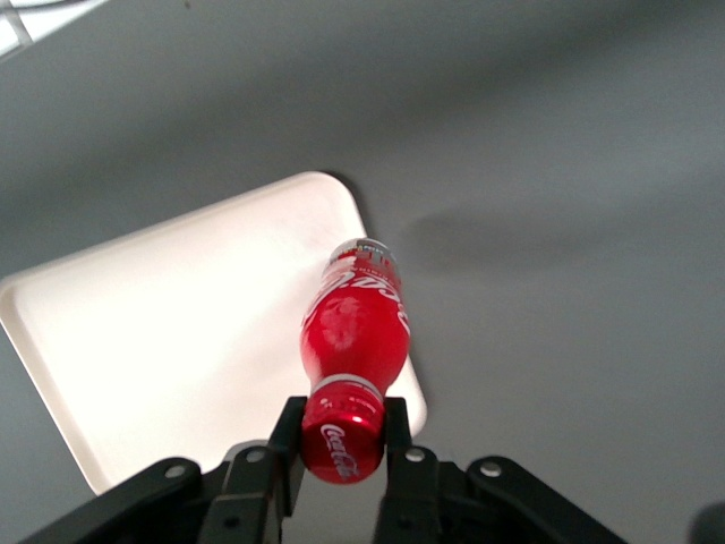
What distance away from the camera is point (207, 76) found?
14.26 inches

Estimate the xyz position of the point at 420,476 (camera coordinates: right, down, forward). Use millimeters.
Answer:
(12, 47, 99)

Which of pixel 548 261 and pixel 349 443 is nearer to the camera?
pixel 349 443

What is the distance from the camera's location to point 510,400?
41.7 centimetres

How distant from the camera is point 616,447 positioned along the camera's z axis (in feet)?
1.386

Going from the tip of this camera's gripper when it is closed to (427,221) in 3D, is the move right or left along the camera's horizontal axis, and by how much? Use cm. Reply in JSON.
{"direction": "right", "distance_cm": 6.2}

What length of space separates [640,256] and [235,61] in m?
0.383

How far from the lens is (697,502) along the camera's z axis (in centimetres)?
43.2

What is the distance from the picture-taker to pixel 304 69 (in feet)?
1.169

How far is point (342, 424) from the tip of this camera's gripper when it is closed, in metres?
0.029

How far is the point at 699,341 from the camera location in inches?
15.42

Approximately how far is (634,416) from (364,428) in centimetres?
39.4

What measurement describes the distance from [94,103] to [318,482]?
0.418 metres

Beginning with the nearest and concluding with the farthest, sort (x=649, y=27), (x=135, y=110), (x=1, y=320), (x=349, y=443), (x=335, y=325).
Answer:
(x=349, y=443), (x=335, y=325), (x=649, y=27), (x=135, y=110), (x=1, y=320)

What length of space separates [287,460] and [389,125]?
0.303 m

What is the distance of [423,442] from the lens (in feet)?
1.424

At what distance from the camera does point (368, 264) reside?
0.235 metres

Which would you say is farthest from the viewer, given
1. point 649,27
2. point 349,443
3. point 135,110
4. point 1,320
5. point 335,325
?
point 1,320

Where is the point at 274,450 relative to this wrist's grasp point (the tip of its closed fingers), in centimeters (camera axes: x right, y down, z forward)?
(-1.5, -0.7, -4.1)

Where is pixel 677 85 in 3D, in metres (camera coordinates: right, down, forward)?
(0.246, -0.148, 0.343)

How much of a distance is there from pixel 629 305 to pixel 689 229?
0.262ft

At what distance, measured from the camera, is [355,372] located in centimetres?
15.7

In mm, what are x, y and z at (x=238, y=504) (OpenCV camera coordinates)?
(-25, 45, 83)

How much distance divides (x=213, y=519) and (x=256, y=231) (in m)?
0.331

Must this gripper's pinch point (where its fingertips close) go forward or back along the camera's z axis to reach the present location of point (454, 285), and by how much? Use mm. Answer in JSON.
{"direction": "forward", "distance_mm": 238}

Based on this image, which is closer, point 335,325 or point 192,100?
point 335,325
